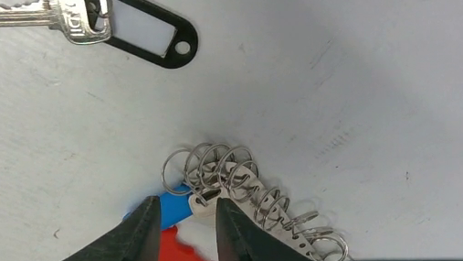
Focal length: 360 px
finger-to-bare silver key gap (metres) ... 0.090
